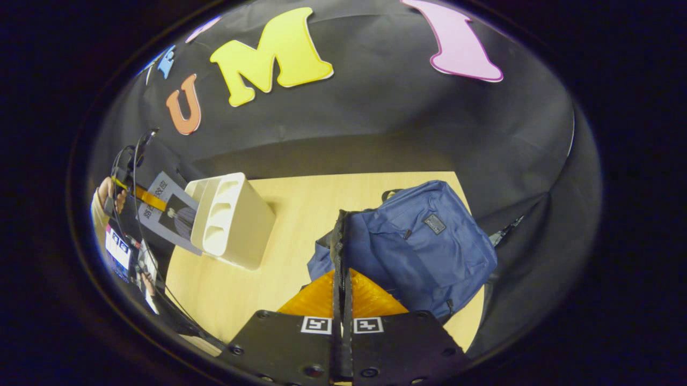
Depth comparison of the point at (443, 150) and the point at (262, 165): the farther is the point at (262, 165).
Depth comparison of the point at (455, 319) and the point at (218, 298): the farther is the point at (218, 298).
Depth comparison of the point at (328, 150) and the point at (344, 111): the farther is the point at (328, 150).
